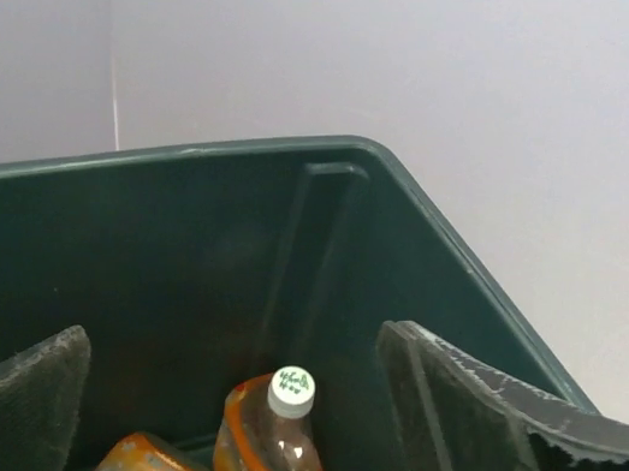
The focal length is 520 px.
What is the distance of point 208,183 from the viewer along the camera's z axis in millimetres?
288

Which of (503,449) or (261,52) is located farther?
(261,52)

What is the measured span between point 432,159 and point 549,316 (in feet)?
0.638

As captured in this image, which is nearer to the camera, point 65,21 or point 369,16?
point 369,16

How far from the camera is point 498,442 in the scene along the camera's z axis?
0.270ft

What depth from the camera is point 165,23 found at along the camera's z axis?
0.480 metres

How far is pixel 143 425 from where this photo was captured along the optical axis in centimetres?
42.2

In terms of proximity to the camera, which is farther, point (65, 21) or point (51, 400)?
point (65, 21)

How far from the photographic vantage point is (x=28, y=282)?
282 mm

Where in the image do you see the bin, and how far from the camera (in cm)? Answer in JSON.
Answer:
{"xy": [114, 242], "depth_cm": 28.9}

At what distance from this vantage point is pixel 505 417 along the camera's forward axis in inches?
3.28

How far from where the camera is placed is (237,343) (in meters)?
0.397

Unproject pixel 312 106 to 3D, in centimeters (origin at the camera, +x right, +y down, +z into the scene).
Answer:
(-0.3, -11.7, 47.3)

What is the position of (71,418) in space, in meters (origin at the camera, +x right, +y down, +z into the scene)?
(-0.063, 0.047, 0.127)

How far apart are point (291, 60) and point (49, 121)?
24.4 centimetres

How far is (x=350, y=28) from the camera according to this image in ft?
1.382

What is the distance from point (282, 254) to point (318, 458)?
0.153 metres

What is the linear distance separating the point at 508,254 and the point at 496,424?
0.428 metres
